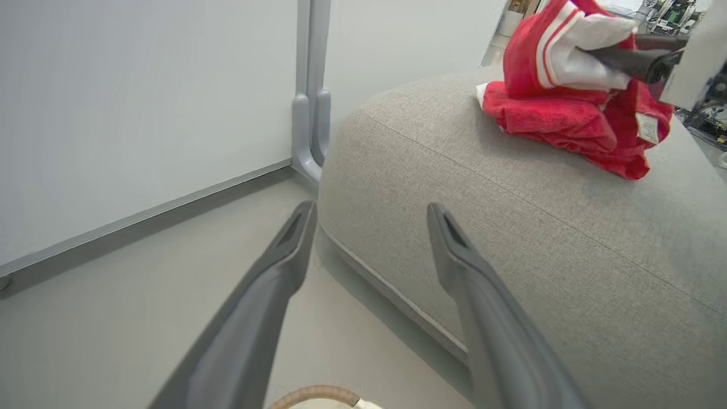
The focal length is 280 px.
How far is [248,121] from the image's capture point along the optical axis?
0.578 m

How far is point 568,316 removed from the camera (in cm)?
27.4

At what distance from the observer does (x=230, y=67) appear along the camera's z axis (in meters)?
0.491

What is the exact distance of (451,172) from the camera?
325mm

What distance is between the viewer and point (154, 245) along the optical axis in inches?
21.99

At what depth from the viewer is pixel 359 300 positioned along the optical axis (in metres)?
0.556

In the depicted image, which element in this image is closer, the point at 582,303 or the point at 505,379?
the point at 505,379

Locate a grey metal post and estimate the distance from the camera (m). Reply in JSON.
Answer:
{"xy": [309, 113], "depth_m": 0.687}

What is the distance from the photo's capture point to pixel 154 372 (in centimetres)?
40.0

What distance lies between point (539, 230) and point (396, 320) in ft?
1.114

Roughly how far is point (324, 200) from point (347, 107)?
418mm

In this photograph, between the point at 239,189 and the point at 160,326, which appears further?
the point at 239,189

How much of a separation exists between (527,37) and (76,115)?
0.592m

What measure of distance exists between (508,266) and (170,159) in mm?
580

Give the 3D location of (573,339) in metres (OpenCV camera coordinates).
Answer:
(0.216, 0.128, 0.277)

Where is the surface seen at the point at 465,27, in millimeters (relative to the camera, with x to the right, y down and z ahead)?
(359, -673, 960)

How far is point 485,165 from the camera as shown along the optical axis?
317 mm

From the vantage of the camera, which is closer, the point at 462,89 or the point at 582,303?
the point at 582,303
